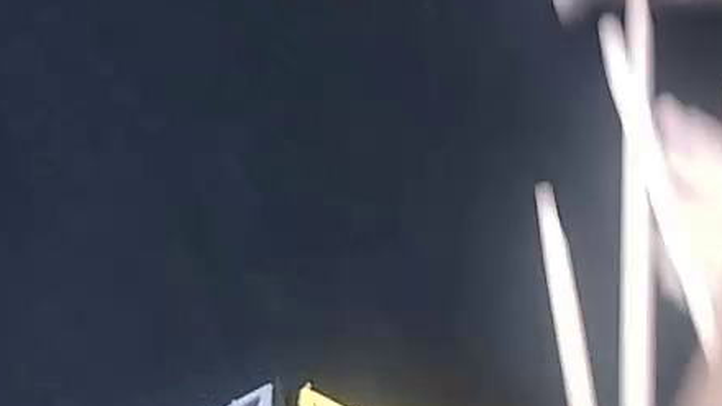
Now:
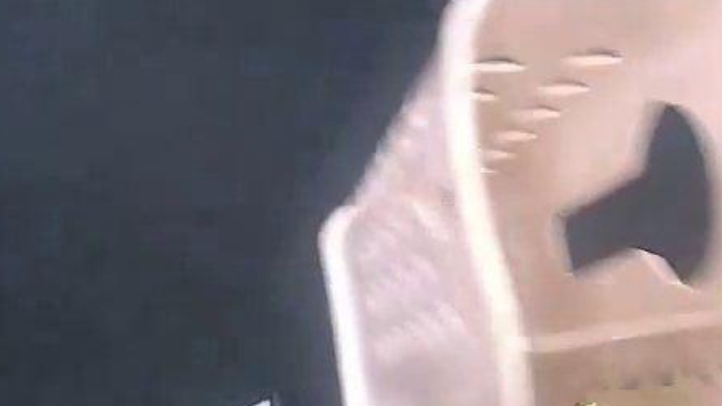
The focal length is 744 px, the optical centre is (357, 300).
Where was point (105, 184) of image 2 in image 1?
out of view
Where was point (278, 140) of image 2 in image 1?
out of view
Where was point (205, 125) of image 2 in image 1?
out of view
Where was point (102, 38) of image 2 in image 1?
out of view
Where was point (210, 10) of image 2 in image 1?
out of view
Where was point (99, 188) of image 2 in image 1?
out of view
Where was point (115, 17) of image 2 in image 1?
out of view
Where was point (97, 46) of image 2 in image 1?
out of view
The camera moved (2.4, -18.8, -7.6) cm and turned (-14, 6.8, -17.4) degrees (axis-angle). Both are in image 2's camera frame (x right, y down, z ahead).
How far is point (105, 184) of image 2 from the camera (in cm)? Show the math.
Same point in image 1: out of view, so can't triangulate
Estimated depth ≈ 28.4 cm
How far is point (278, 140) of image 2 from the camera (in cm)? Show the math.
Same point in image 1: out of view, so can't triangulate
Estimated depth ≈ 29.7 cm
